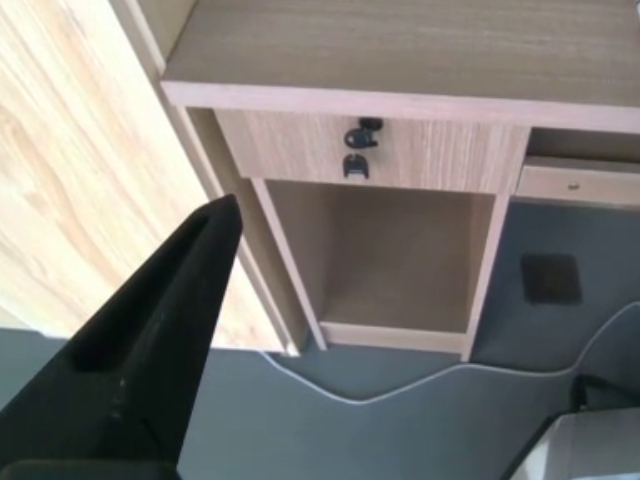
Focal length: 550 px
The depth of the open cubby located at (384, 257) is 103 cm.
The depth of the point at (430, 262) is 102 cm.
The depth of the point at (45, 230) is 74 cm.
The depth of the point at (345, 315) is 99 cm.
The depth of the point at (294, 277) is 83 cm.
